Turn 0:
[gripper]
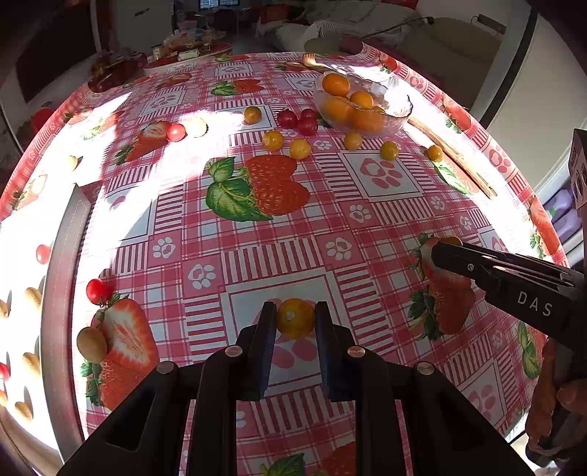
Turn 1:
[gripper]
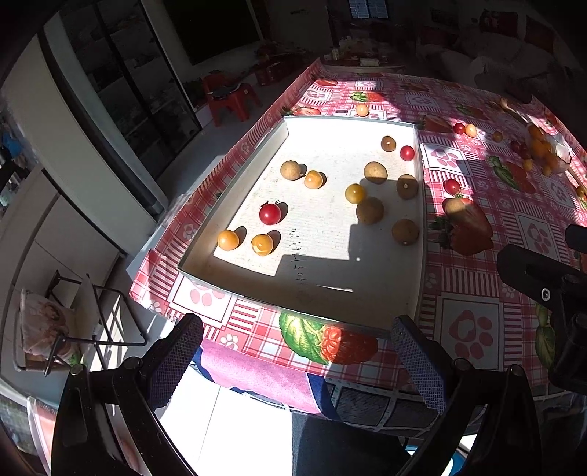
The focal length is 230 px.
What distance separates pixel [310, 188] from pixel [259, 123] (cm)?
16.0 cm

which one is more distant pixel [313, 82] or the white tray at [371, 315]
Pixel [313, 82]

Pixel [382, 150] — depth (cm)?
28.0 cm

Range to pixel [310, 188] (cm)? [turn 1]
26.0 cm

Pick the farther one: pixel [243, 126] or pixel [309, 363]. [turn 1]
Pixel [243, 126]

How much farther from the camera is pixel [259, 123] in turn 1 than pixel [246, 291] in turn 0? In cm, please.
17.6 cm

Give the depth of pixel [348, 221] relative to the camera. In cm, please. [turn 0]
17.4 cm

